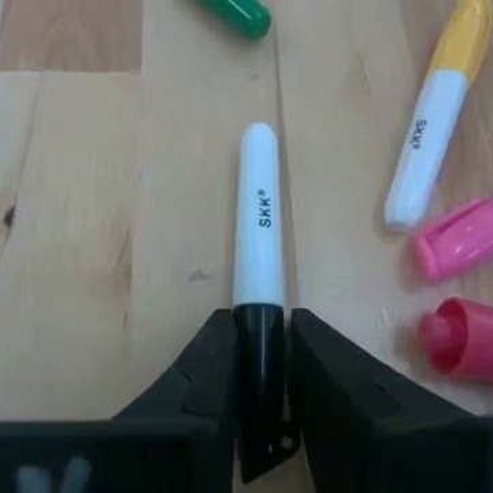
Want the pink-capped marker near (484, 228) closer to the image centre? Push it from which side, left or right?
right

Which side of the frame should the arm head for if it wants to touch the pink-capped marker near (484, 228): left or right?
right

